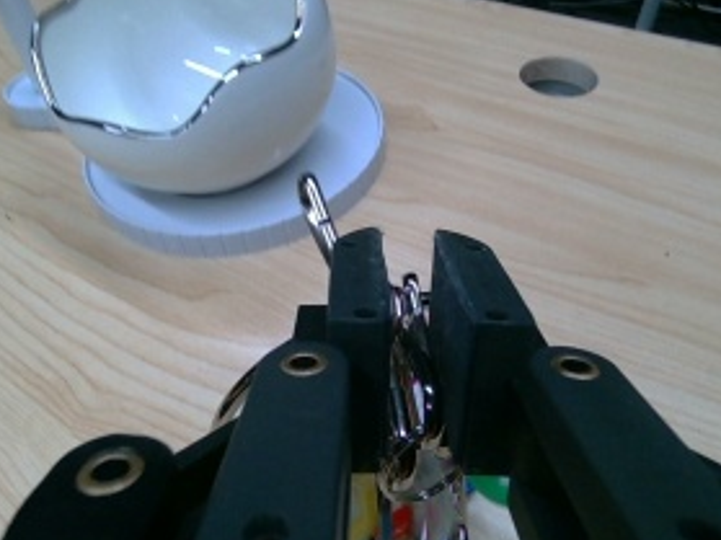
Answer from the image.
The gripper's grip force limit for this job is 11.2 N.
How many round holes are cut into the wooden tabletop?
There is one round hole in the tabletop.
Work out how far the surface at <489, 437> is from the camera's viewpoint.
Somewhere near 84 millimetres.
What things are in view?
White cup, round coaster, shiny metal clip, black gripper, wooden table
which of the surface at <122, 282> and the egg-shaped bowl at <182, 71> does the camera see from farther away
The egg-shaped bowl at <182, 71> is the more distant one.
Range to the surface at <42, 158>?
332 millimetres, roughly.
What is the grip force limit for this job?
The grip force limit is 11.2 N.
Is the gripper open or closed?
The gripper is partly open, with a narrow gap between its jaws.
